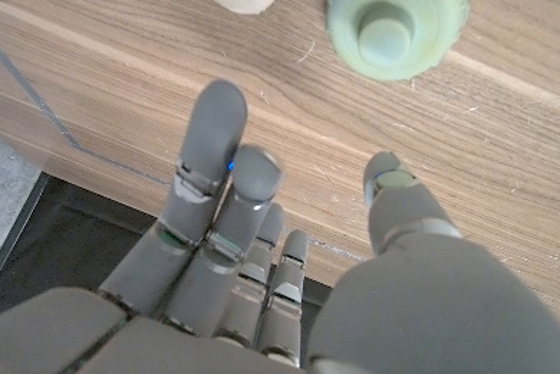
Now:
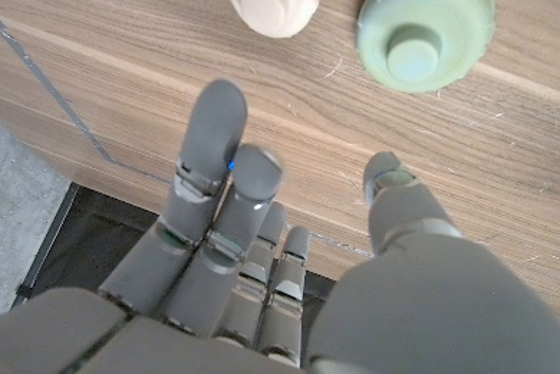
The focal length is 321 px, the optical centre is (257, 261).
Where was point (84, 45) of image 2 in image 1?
[41, 17]
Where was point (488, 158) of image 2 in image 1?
[462, 156]
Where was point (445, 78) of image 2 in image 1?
[418, 65]
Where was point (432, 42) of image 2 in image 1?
[405, 24]
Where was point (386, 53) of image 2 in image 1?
[358, 36]
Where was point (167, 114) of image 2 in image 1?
[135, 99]
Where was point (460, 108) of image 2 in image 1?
[434, 101]
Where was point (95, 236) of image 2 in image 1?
[66, 229]
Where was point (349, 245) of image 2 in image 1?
[326, 243]
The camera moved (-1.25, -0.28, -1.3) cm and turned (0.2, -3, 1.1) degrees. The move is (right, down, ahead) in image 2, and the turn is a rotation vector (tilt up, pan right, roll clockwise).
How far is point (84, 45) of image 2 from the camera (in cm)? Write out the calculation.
In image 1: (41, 17)
Lens distortion: small, but non-square pixels can throw off triangulation
Depth by eye ≈ 28.7 cm
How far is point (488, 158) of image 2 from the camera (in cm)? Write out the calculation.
In image 1: (462, 156)
Lens distortion: small, but non-square pixels can throw off triangulation
Depth by eye ≈ 24.3 cm
